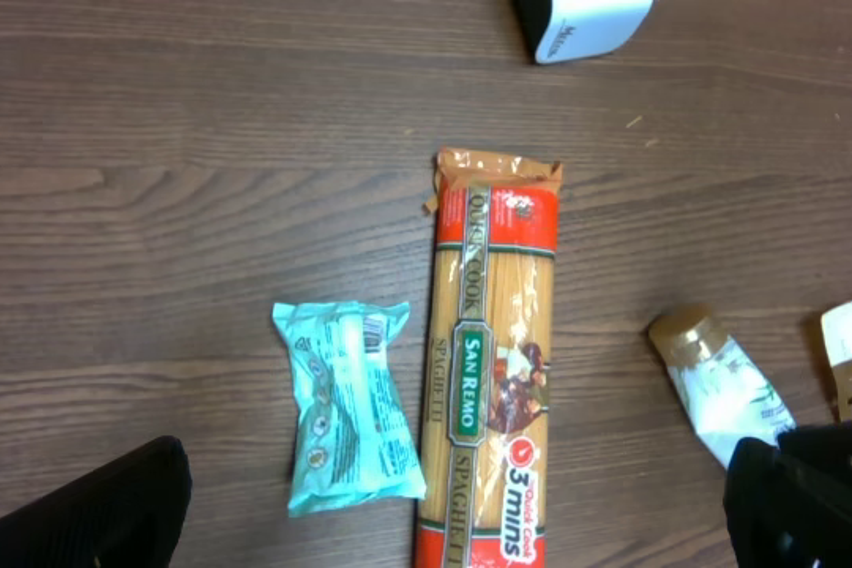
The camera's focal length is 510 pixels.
how much sideways and how much vertical for the gripper to target the long orange spaghetti pack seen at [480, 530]
Roughly is fine. Reply in plain English. -> For a straight-on approach to the long orange spaghetti pack, shift the end effector 20 mm right and 197 mm down.
The teal packet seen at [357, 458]: left or right of the hand? Reply in plain English. -> From the hand's current position, the teal packet is to the left.
How far does the hand have to reach forward to get level with the long orange spaghetti pack? Roughly is fine. Reply in plain English. -> The gripper's remaining advance to be level with the long orange spaghetti pack is 142 mm.
